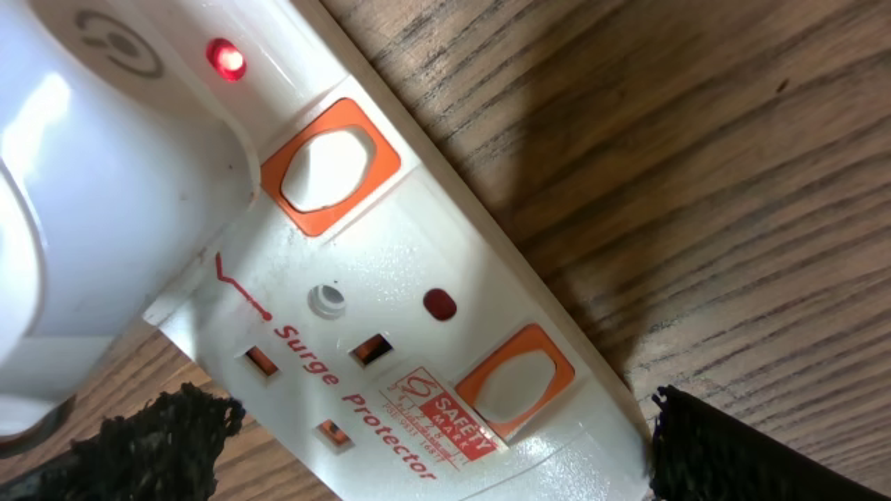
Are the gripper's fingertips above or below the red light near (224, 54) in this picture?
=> below
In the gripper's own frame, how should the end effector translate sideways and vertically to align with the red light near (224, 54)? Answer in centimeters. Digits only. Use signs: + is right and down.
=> [-3.5, -6.9]
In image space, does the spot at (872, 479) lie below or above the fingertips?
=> below
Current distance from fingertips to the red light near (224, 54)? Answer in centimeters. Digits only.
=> 7.8
